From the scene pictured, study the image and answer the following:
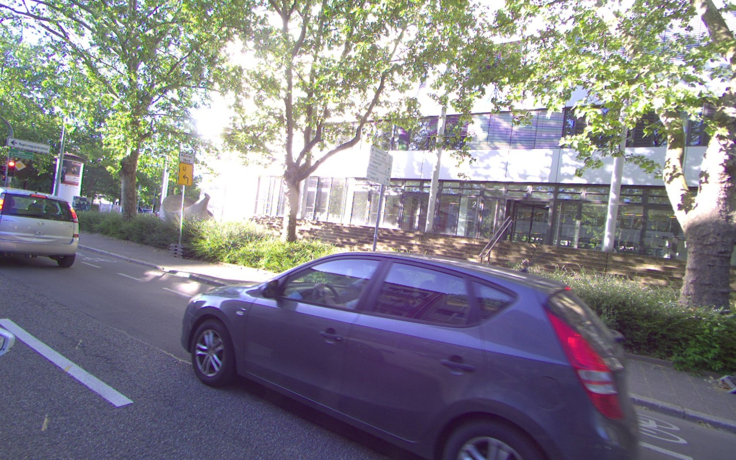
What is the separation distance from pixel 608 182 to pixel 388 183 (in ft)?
45.7

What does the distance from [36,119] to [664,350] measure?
49.9 metres

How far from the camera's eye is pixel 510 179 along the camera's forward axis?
2026 centimetres

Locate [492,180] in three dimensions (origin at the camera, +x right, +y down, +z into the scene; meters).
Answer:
(6.75, -3.14, 20.77)

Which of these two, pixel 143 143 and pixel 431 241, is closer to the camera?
pixel 431 241

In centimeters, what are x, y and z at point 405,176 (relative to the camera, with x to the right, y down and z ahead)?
(225, -384, 2356)

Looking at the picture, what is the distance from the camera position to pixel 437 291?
352 centimetres

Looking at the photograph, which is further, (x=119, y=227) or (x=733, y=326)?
(x=119, y=227)

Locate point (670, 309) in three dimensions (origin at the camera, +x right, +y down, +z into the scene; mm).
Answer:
(5205, 1147, 6549)

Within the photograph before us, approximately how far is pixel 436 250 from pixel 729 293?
10.5m

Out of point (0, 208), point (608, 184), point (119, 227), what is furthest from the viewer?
point (608, 184)

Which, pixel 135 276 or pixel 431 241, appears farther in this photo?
pixel 431 241

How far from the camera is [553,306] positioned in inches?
87.3

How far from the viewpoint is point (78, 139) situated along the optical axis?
4175 cm

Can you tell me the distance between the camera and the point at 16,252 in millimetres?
7801

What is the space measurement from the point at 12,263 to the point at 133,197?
9607 millimetres

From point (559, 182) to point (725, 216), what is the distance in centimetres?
1313

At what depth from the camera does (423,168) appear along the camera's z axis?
75.4 ft

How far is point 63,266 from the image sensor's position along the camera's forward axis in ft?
28.9

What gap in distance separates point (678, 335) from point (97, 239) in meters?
19.3

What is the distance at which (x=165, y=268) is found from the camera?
10697mm

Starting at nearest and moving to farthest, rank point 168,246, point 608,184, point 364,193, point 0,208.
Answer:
point 0,208 → point 168,246 → point 608,184 → point 364,193

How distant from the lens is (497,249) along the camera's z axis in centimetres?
1585
